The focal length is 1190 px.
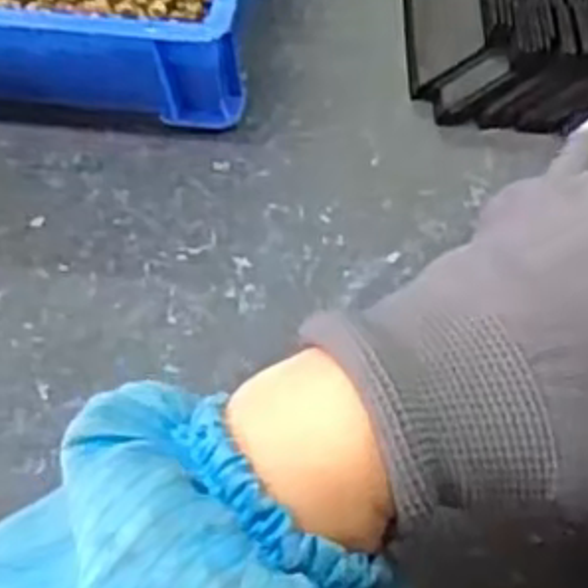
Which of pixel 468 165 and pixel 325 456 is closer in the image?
pixel 325 456

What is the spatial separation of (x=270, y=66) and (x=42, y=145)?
92mm

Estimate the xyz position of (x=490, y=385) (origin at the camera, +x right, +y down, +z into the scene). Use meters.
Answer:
(0.044, 0.021, 0.265)

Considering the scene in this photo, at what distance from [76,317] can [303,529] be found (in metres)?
0.178

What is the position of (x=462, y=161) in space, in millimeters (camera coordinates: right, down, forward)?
(63, -50, 439)

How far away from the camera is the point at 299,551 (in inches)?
10.16

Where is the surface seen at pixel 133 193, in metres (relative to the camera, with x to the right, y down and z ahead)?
(-0.058, -0.037, 0.440)

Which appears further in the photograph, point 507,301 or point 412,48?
point 412,48

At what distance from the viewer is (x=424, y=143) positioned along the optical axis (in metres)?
0.443

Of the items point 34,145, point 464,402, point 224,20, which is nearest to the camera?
point 464,402

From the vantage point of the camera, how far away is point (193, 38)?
0.408m

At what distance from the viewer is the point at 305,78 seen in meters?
0.465

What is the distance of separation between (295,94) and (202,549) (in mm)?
256

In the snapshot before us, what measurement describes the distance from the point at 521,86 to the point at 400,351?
0.644 feet

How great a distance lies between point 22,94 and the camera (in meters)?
0.456

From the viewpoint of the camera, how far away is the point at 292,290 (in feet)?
1.351

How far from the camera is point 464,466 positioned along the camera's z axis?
0.864 feet

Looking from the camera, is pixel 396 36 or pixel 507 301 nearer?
pixel 507 301

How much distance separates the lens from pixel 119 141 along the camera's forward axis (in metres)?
0.454

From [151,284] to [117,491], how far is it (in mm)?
176

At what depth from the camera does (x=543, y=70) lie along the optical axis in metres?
0.425

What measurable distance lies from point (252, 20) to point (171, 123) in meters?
0.062

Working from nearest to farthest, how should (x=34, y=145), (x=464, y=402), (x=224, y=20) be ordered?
(x=464, y=402) → (x=224, y=20) → (x=34, y=145)
